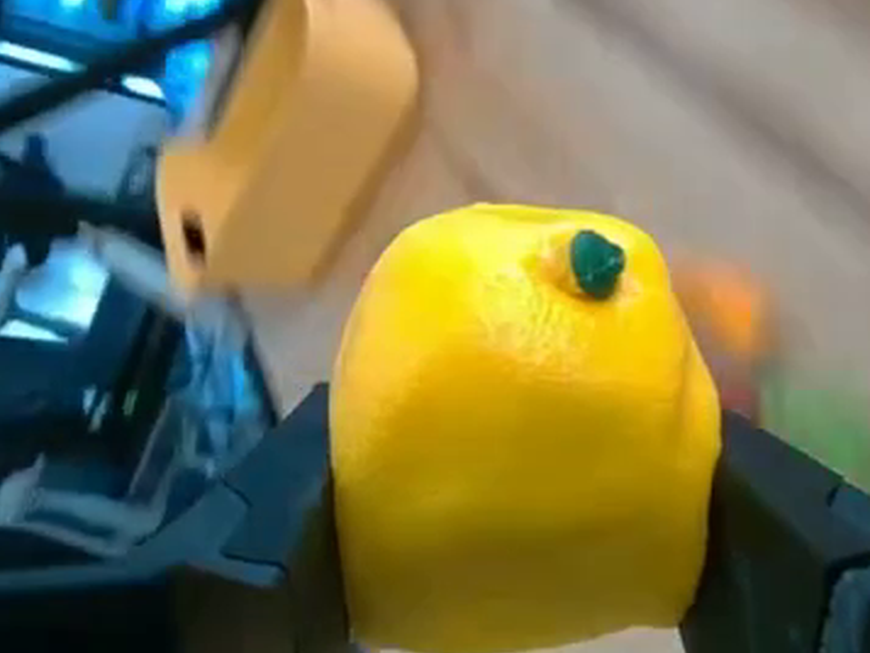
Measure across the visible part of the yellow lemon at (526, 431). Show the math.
Real size ≈ 4.1 cm
Edge pixels: (332, 431), (720, 431)
Size in pixels = 720 - 332 = 388 px
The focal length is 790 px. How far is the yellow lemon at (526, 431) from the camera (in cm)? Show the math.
Depth = focal length · real size / size in pixels = 790 · 4.1 / 388 = 8.3 cm
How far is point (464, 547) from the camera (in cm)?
8.1
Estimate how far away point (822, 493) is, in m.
0.074
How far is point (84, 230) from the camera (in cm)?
59.6
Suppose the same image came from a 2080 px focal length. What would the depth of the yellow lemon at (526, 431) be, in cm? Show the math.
Depth = focal length · real size / size in pixels = 2080 · 4.1 / 388 = 22.0 cm
